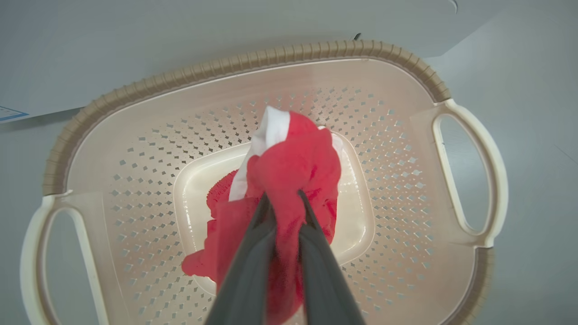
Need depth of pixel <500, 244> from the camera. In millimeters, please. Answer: It's 357 mm away.
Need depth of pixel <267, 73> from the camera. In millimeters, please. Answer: It's 165 mm away.
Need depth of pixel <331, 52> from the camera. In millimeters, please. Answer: It's 150 mm away.
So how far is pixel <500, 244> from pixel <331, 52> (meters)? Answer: I get 0.446 m.
